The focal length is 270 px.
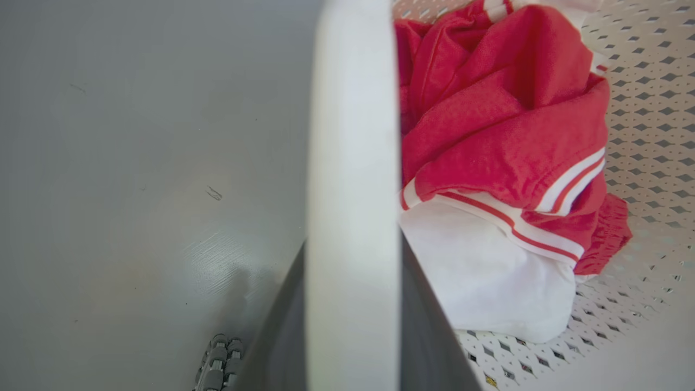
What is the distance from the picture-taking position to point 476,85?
11.4 cm

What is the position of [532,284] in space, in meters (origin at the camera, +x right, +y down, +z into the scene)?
(0.100, 0.052, 0.139)

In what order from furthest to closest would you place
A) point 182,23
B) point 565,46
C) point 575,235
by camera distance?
point 182,23 > point 575,235 > point 565,46

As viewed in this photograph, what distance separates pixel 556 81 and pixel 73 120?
448 mm

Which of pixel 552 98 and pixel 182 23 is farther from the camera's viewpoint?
pixel 182 23

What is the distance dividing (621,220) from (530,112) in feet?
0.405

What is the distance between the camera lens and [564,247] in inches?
5.36

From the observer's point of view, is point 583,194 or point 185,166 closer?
point 583,194

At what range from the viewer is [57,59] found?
0.278 meters

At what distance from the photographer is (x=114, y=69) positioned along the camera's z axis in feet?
0.973

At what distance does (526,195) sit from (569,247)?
0.202 feet

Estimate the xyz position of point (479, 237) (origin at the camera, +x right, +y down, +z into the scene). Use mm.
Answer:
(67, 26, 134)

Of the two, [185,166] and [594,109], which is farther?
[185,166]

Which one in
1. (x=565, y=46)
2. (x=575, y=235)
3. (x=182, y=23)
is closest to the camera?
(x=565, y=46)

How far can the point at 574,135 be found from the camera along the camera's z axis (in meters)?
0.107

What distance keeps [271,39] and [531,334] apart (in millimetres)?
369

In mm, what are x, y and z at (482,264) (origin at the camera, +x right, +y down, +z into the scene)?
(72, 41, 138)

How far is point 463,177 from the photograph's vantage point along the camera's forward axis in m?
0.111

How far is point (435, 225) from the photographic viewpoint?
13.5 cm

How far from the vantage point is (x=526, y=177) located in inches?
4.13

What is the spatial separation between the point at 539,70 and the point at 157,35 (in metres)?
0.384

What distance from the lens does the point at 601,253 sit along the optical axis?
0.158m
